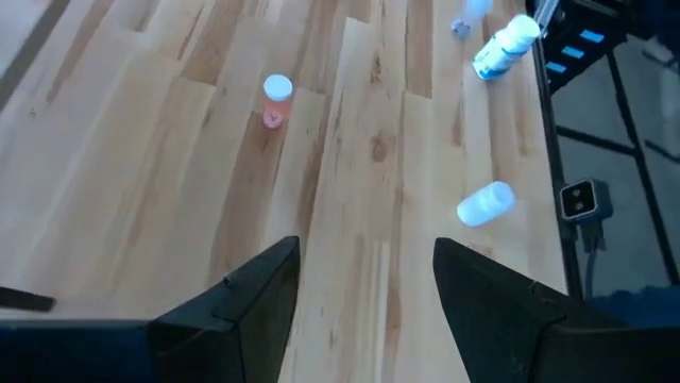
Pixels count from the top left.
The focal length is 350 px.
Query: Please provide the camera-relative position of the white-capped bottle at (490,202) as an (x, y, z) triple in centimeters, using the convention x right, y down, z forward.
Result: (15.3, 0.8, 35.5)
